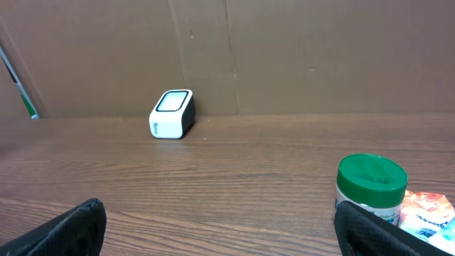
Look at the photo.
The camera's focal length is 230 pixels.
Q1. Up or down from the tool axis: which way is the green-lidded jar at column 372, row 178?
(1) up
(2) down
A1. 2

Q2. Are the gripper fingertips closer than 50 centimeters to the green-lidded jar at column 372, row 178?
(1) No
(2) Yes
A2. 2

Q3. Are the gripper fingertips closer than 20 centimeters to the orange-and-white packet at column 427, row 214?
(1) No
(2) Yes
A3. 1

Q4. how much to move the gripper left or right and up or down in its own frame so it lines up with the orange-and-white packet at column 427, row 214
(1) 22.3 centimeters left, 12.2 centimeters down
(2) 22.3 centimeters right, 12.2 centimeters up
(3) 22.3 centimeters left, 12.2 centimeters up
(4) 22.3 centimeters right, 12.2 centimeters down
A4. 4

